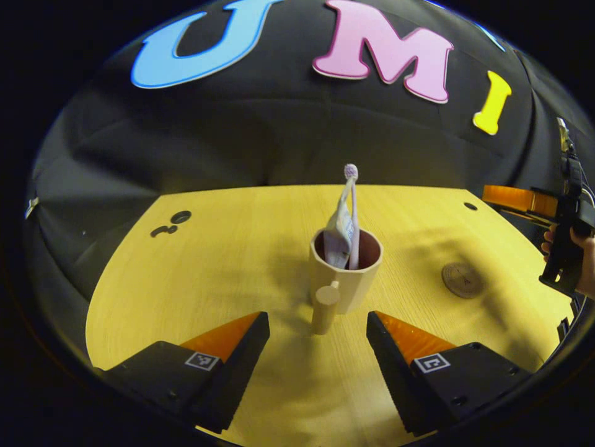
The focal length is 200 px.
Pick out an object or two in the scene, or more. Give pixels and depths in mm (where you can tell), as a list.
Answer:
- wooden table (222,279): 272 mm
- toothpaste tube (338,233): 185 mm
- toothbrush (351,172)
- beige cup (352,282): 176 mm
- round brown coaster (462,279): 242 mm

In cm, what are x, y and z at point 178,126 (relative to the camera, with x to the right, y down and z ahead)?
(-26.4, -23.6, 32.4)

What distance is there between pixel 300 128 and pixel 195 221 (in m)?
0.314

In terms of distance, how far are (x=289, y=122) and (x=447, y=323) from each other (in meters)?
0.482

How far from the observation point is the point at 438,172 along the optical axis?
479mm

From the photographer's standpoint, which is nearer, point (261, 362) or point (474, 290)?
point (261, 362)

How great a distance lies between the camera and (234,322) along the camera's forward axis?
117 mm

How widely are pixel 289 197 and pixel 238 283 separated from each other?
0.909ft

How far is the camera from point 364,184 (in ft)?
1.724

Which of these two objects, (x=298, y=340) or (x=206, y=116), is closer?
(x=298, y=340)

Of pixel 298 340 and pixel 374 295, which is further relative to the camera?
pixel 374 295

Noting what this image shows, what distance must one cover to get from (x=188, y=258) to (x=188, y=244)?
0.039 meters

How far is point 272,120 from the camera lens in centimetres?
35.4

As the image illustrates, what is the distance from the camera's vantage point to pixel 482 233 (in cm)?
34.6

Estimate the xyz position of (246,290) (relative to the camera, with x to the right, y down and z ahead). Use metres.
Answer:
(-0.073, 0.105, 0.257)

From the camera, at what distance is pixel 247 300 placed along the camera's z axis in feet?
0.801

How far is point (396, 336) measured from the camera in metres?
0.091

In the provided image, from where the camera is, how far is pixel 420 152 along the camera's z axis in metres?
0.424
